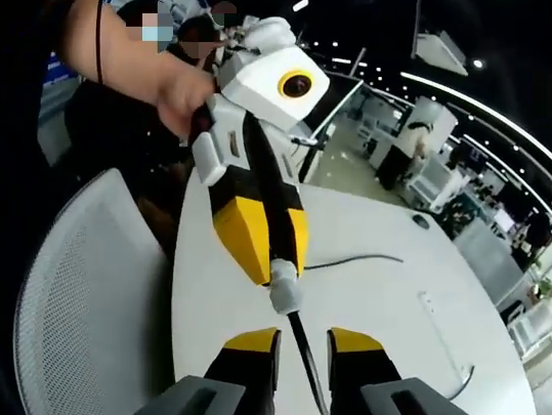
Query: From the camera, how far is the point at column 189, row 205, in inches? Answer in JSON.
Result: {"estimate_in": 18.1}
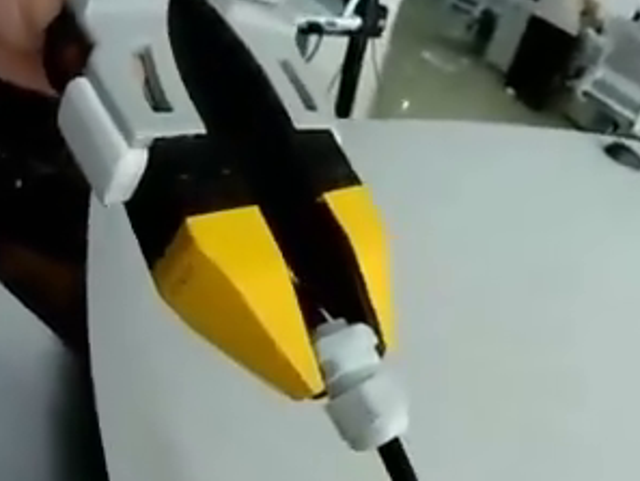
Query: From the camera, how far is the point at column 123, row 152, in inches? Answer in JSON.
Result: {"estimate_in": 3.6}
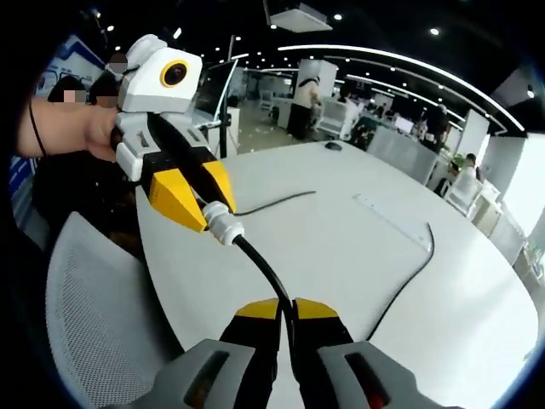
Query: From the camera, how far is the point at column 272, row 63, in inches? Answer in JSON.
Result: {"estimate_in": 171.3}
